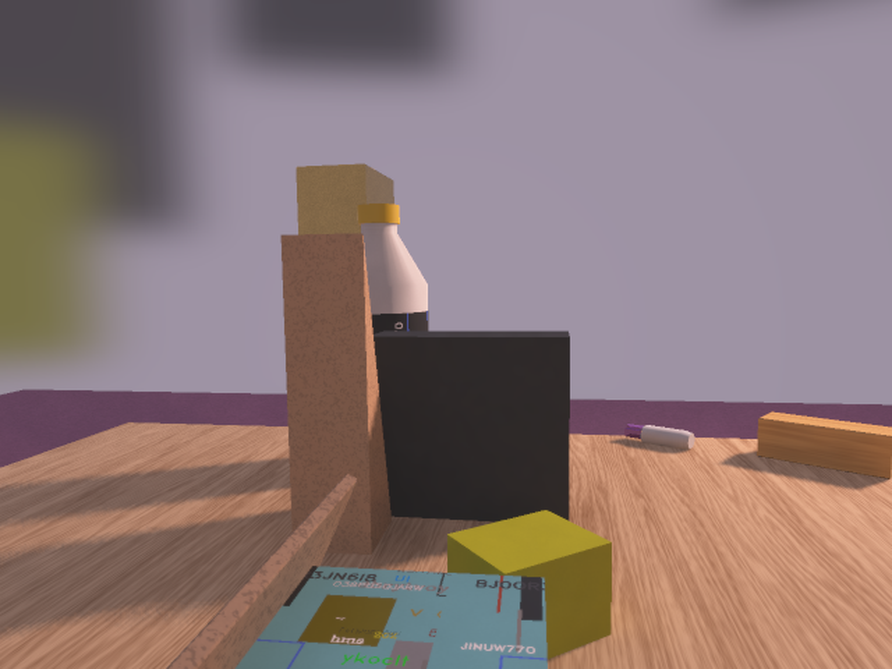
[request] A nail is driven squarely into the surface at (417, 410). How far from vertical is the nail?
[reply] 90 degrees
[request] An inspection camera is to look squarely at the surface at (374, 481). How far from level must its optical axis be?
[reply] 0 degrees
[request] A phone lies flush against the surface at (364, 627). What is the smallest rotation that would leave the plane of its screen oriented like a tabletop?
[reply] 0 degrees
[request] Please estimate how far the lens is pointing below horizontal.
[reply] 5 degrees
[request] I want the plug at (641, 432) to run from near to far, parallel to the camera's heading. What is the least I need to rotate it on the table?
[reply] 49 degrees
